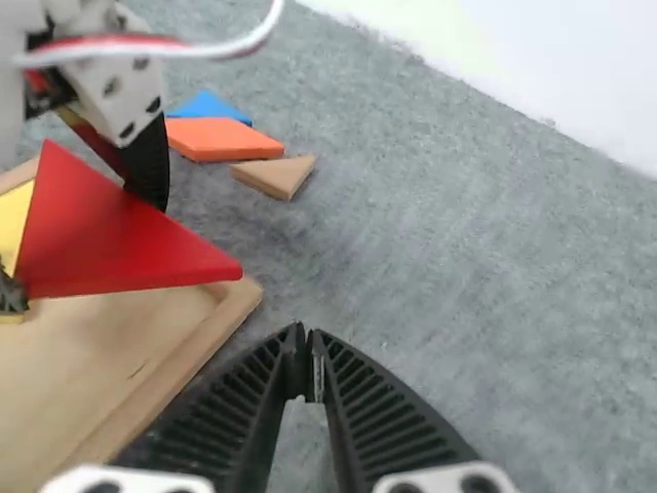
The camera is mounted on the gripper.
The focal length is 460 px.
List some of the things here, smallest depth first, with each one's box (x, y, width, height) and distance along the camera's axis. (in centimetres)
1. wooden tray: [0, 276, 263, 217], 16.2 cm
2. wooden triangle block: [231, 155, 85, 45], 24.3 cm
3. orange block: [166, 117, 118, 45], 24.6 cm
4. blue block: [166, 90, 87, 36], 27.0 cm

